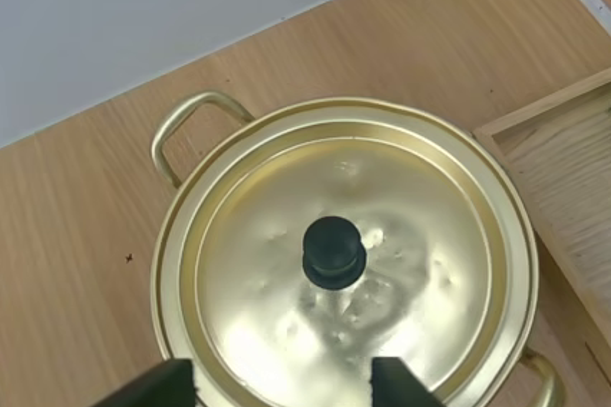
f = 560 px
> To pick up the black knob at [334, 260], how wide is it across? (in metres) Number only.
0.025
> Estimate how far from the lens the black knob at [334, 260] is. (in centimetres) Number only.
21.9
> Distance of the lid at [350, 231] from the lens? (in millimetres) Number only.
221
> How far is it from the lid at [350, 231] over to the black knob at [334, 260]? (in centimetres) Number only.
1.3
